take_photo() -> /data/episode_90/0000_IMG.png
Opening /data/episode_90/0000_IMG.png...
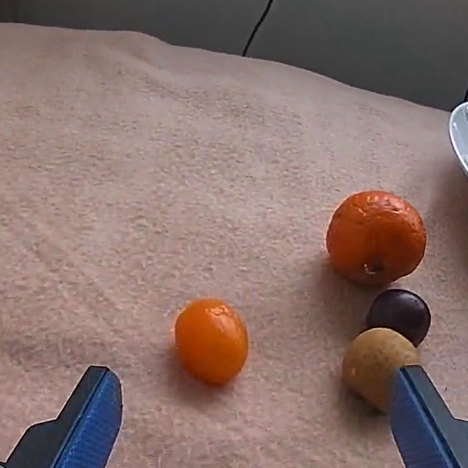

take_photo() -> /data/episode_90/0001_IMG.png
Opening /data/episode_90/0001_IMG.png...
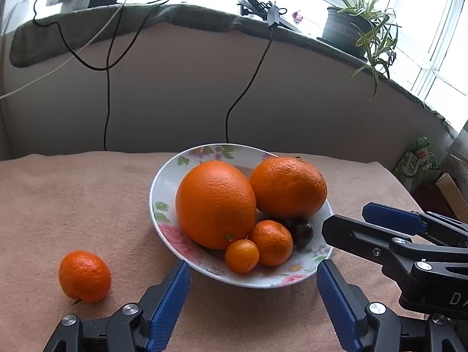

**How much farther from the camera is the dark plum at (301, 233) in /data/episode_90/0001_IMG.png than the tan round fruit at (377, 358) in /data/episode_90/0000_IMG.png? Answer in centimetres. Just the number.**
3.0

